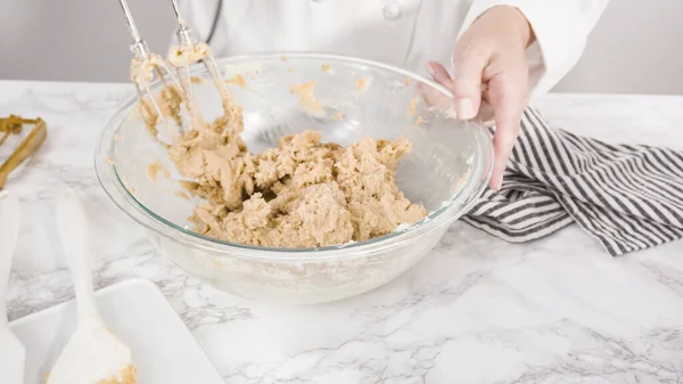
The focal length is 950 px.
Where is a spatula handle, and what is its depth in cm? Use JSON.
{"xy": [76, 248], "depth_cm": 69.6}
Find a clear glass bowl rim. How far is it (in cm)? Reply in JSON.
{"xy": [286, 253], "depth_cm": 60.4}
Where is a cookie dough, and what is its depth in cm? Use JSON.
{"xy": [289, 186], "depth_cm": 71.4}
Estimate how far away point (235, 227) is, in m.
0.67
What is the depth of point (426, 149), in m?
0.77
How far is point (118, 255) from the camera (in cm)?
73.8
